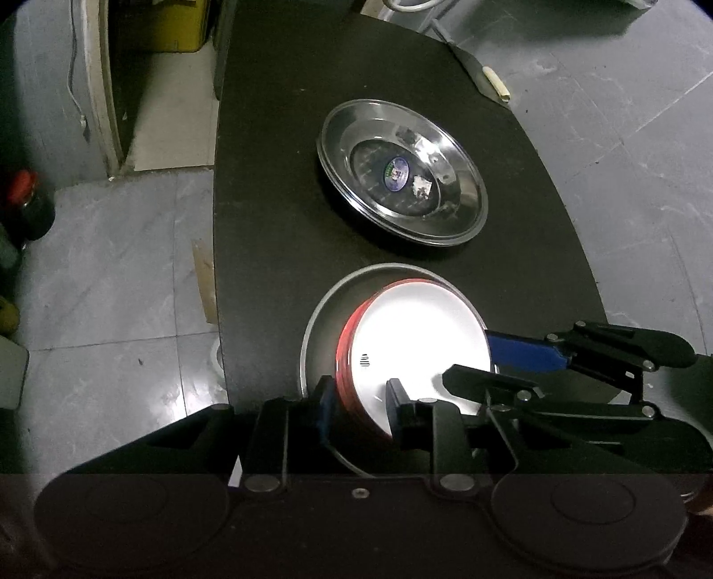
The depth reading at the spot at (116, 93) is 0.65 metres.
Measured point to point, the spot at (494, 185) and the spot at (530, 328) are 0.18 metres apart.
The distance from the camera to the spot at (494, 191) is 0.35 metres.
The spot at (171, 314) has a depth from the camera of 0.84 metres.
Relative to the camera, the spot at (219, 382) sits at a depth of 0.84 metres.
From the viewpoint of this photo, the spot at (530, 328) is 0.30 metres away.
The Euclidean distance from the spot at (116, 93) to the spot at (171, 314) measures 0.74 metres.
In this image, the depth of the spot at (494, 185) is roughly 0.36 metres.
